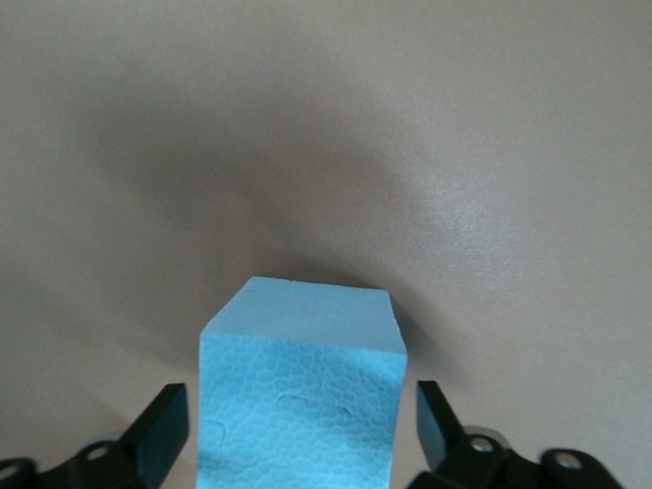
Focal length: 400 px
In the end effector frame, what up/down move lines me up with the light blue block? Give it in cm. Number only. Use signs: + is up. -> +3.4
